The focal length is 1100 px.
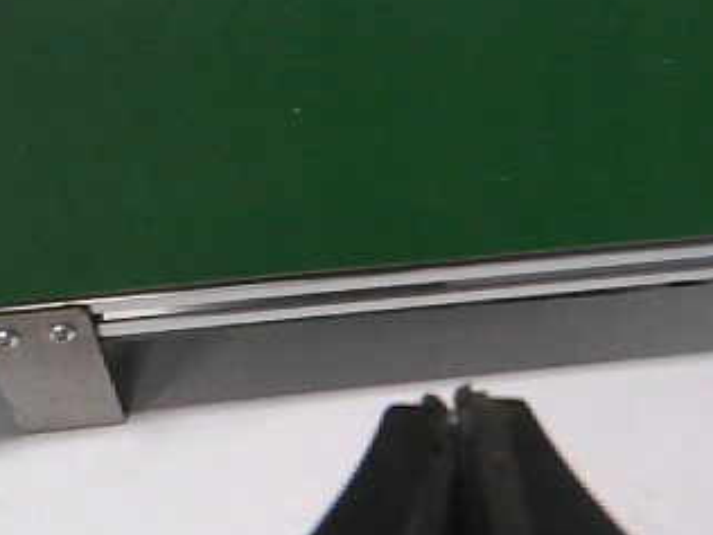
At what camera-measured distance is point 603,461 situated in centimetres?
37.4

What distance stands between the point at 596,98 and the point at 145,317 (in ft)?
0.546

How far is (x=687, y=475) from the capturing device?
1.218 ft

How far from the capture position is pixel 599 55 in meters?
0.386

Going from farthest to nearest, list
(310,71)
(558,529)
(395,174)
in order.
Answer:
(310,71) → (395,174) → (558,529)

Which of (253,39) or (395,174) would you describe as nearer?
(395,174)

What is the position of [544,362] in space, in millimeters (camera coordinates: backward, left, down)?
(-397, -68, 34)

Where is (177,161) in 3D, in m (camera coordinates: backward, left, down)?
(-0.360, 0.057, -0.034)

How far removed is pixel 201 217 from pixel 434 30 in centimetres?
11.4

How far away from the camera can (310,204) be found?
0.348 metres

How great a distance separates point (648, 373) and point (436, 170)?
4.43 inches

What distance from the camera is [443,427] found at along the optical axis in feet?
0.367

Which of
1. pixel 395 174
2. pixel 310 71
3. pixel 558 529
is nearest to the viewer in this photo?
pixel 558 529

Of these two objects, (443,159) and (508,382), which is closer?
(443,159)

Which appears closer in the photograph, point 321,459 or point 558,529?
point 558,529

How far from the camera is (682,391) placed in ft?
1.278

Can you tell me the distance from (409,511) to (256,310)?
24.9 centimetres

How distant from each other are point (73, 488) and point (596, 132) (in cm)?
20.7

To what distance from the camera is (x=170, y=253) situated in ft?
1.109

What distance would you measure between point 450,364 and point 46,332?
0.139 m

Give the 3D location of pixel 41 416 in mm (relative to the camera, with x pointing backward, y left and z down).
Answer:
(-372, 101, 48)

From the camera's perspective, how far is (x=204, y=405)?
38.8 centimetres

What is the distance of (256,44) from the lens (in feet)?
1.284
